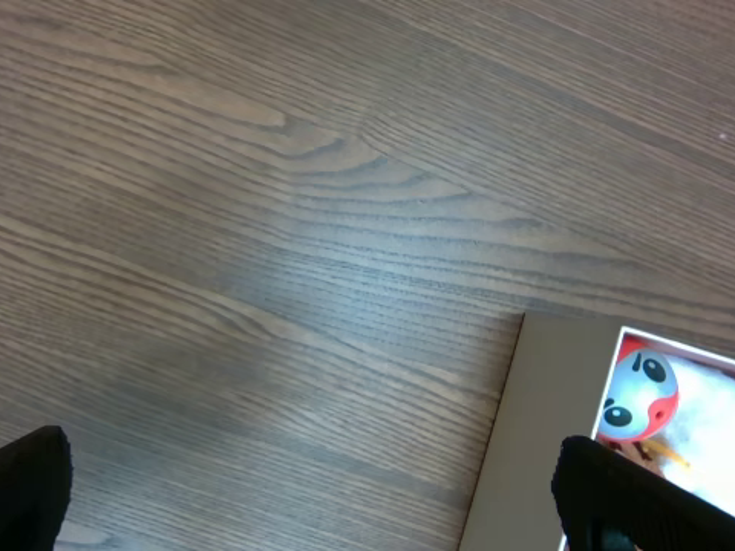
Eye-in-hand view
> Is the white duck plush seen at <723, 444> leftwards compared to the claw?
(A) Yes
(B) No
(B) No
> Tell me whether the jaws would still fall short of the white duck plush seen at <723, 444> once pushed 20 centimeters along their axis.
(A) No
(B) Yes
(A) No
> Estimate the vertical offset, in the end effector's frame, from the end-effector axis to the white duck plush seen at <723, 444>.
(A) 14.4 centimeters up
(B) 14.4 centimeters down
(B) 14.4 centimeters down
